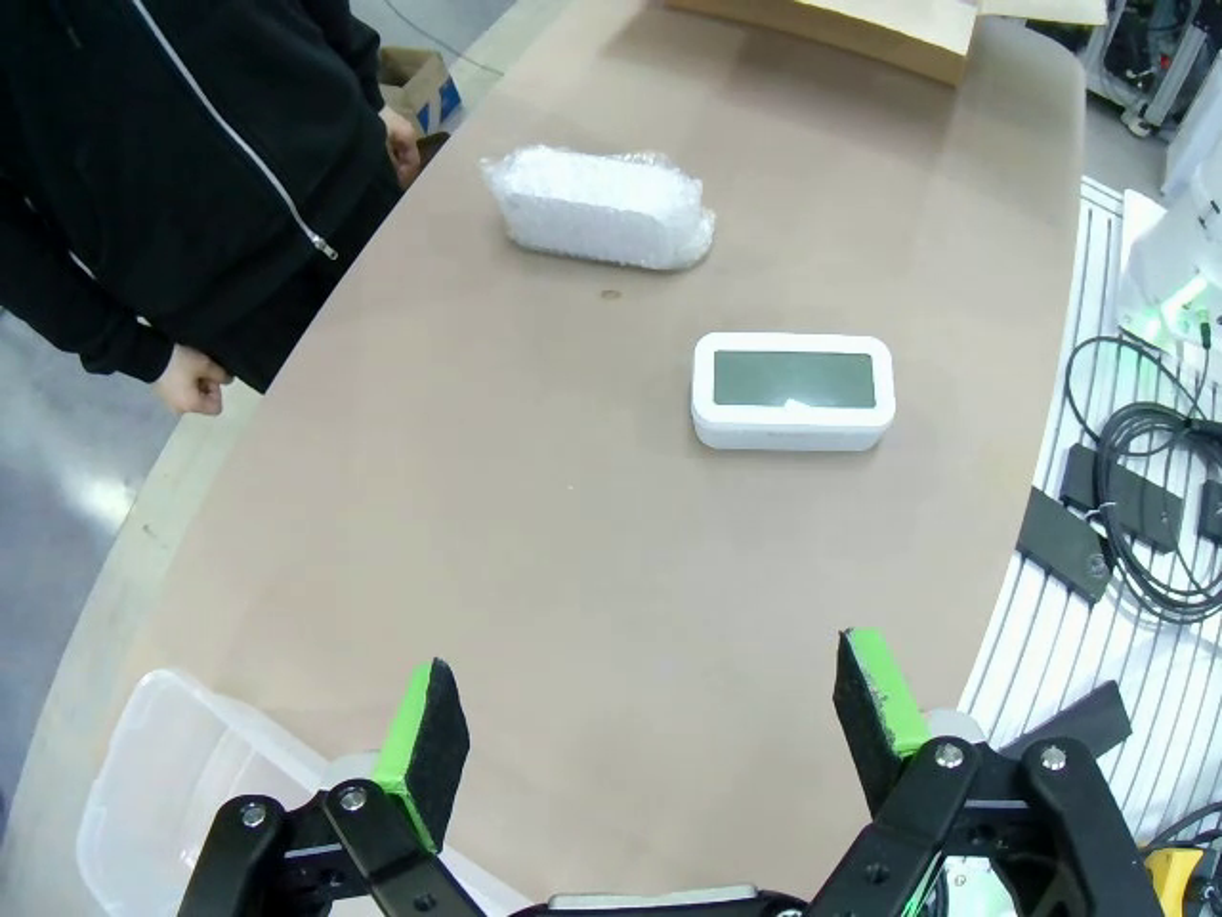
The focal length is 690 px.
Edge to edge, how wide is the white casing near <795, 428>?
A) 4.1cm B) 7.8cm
B)
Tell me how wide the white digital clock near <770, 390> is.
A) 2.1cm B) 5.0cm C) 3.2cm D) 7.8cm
D)
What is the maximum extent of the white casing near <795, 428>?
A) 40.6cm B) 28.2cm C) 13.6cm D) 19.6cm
C)
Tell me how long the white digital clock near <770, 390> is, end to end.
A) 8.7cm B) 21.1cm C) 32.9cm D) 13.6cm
D)
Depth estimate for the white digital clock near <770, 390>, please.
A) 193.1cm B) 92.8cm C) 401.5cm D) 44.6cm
D)
